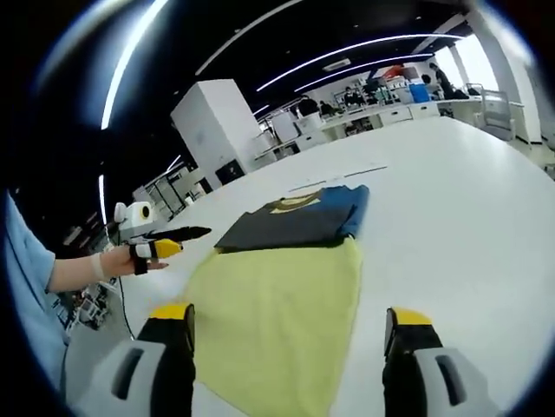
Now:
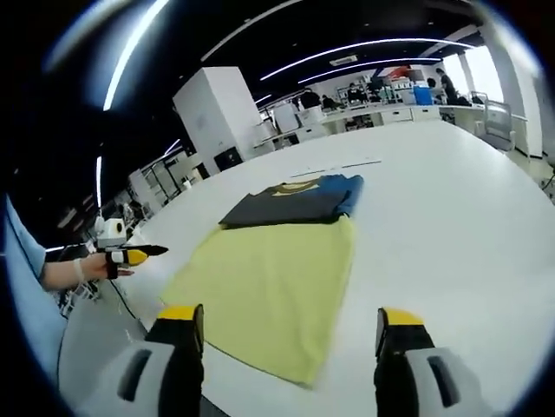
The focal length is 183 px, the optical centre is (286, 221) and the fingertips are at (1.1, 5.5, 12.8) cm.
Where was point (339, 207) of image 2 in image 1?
[343, 227]
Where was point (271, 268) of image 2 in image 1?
[270, 302]
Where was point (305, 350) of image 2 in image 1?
[300, 400]
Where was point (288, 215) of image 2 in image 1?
[288, 236]
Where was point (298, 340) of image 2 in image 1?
[297, 385]
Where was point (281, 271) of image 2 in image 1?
[281, 304]
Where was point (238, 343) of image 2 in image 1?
[232, 387]
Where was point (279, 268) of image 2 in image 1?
[279, 303]
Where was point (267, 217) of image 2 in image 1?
[266, 239]
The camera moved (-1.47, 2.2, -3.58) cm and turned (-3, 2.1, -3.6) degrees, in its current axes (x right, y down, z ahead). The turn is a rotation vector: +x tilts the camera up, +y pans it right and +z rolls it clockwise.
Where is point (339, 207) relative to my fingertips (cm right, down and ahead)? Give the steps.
Same point in image 1: (343, 227)
Lens distortion: too large to triangulate
Depth ≈ 29.9 cm
Right of the camera ≈ 8.8 cm
Down from the camera ≈ -2.5 cm
Offset = (right, down, depth) - fingertips = (8.8, -2.5, 29.9) - (1.1, 5.5, 12.8) = (7.7, -8.0, 17.1) cm
If I closed now, would that point be between the fingertips? no
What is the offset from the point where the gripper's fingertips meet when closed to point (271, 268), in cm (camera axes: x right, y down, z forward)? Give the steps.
Same point in image 1: (270, 302)
Lens distortion: too large to triangulate
Depth ≈ 25.9 cm
Right of the camera = (x - centre x) · depth / focal length = (271 - 286) · 25.9 / 183 = -2.1 cm
Down from the camera = (y - centre y) · depth / focal length = (268 - 221) · 25.9 / 183 = 6.7 cm
Offset = (right, down, depth) - fingertips = (-2.1, 6.7, 25.9) - (1.1, 5.5, 12.8) = (-3.2, 1.2, 13.1) cm
If I closed now, would that point be between the fingertips? no
